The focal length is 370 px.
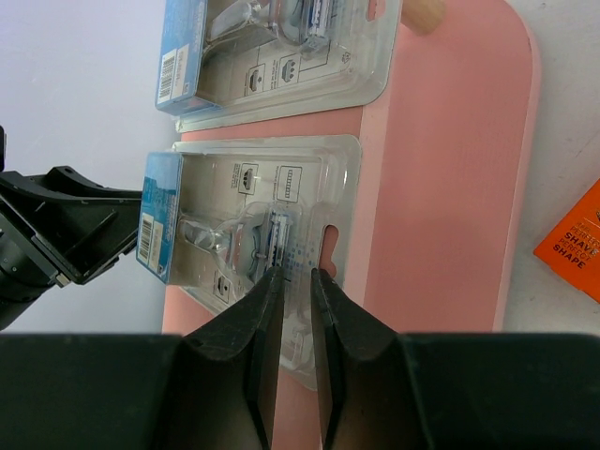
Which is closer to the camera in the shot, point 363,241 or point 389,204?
point 363,241

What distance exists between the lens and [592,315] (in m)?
0.23

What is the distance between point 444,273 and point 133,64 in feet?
2.22

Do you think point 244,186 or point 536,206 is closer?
point 244,186

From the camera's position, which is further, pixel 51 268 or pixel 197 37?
pixel 51 268

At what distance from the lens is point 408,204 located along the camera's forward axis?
313 millimetres

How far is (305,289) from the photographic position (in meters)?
0.15

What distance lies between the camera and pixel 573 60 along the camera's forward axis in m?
0.25

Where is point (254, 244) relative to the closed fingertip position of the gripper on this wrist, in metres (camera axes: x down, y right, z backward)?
(-0.009, -0.017, -0.023)

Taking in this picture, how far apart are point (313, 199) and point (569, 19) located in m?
0.25

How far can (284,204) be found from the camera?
16.8cm

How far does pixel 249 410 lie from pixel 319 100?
0.13 metres

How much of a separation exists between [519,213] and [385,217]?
106mm

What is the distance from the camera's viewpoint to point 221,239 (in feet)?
0.61

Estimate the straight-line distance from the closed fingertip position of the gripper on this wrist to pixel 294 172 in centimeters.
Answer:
4.5

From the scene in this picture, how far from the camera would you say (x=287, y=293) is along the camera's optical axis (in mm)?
158

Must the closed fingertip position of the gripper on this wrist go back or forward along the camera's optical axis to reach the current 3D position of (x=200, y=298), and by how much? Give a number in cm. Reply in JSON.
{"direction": "forward", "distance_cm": 7.9}

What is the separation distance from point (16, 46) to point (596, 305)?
0.80 meters

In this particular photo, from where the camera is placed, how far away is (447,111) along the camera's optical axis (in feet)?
0.95

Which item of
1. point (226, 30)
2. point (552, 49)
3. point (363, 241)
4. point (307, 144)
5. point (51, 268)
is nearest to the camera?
point (363, 241)

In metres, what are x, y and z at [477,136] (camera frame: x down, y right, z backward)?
(-0.065, 0.133, -0.272)

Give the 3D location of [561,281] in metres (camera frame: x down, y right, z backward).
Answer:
(0.039, 0.179, -0.249)

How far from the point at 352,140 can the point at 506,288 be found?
191mm

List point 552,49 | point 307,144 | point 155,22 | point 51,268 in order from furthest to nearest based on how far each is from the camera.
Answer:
point 155,22, point 51,268, point 552,49, point 307,144

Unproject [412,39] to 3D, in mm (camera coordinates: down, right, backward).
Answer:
(-160, 99, -318)

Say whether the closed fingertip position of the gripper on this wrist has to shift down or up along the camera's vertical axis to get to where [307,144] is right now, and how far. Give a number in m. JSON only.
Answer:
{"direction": "up", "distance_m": 0.054}

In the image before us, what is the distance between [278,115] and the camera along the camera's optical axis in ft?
0.61
